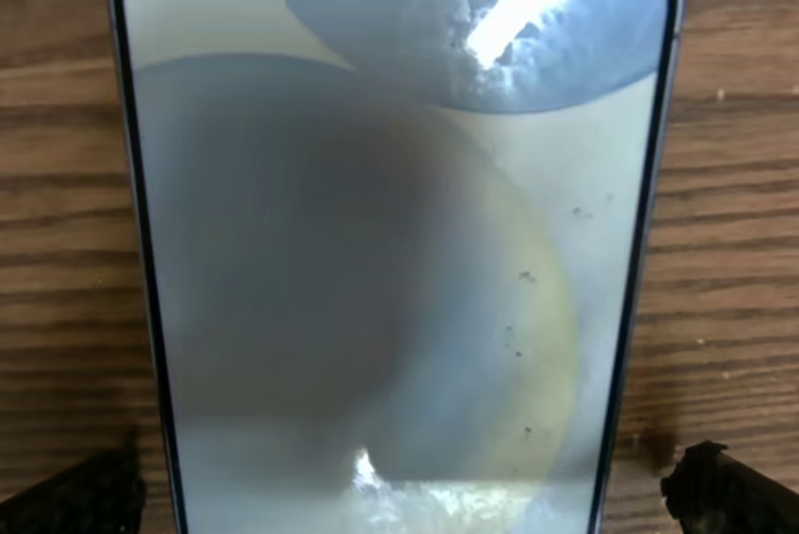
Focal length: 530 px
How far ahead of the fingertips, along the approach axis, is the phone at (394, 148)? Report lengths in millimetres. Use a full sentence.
Along where the gripper points, the separation between its tips and the phone at (394, 148) is 6 millimetres.
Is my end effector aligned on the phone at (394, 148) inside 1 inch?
no
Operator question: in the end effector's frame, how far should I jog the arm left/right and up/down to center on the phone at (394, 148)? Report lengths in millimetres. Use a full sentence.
To line the gripper up with the phone at (394, 148) in its own frame, it should move 2 millimetres right and 58 millimetres up.
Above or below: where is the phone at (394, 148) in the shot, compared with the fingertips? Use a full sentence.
The phone at (394, 148) appears above the fingertips in the shot.
